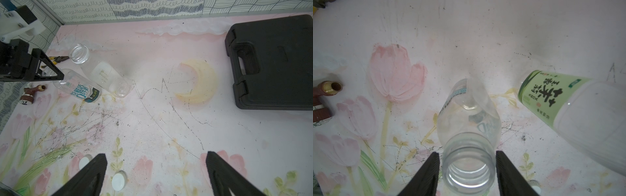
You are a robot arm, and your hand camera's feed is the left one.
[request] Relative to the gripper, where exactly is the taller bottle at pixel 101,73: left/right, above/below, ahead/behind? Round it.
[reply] The taller bottle at pixel 101,73 is 14 cm to the left, 1 cm up and 20 cm forward.
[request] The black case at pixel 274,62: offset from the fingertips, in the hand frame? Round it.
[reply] It's 29 cm to the right, 4 cm up and 21 cm forward.
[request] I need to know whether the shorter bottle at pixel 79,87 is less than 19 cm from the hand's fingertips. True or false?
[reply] false
